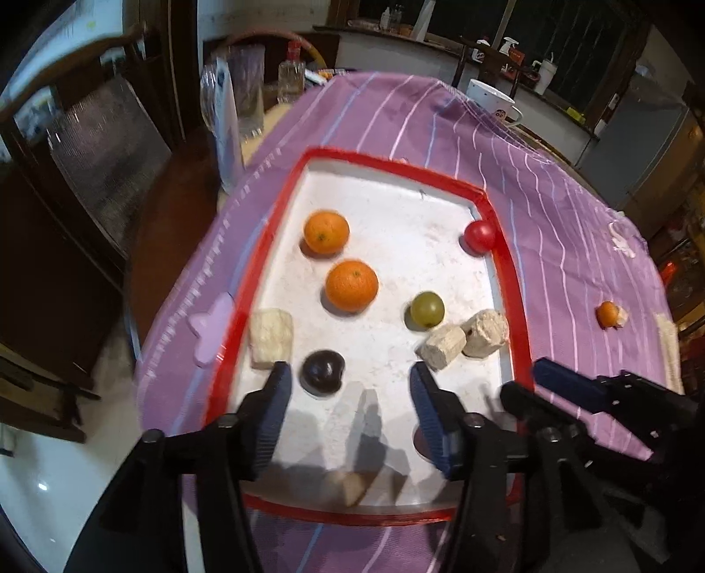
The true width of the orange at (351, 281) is 34 mm.
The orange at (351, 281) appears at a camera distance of 172 mm.
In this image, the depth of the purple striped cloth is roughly 276 mm.
